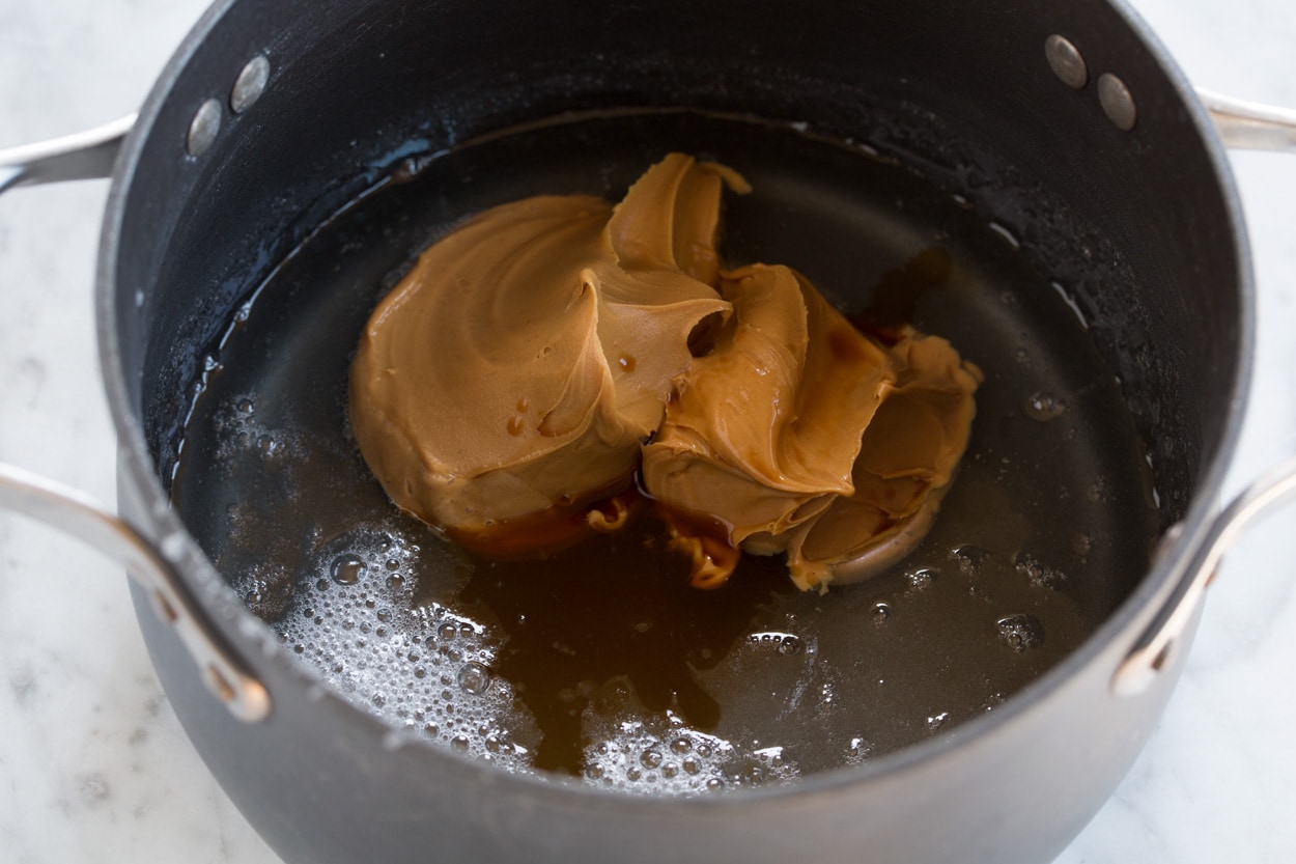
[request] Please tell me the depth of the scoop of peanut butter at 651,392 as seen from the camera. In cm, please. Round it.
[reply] 41 cm
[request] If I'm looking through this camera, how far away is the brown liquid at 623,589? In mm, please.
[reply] 409 mm
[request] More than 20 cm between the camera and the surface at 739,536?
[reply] yes
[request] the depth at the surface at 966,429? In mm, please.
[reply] 429 mm
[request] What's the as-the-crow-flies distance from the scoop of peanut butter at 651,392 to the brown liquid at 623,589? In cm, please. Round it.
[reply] 4 cm
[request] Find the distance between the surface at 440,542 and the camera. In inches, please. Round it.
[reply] 16 in
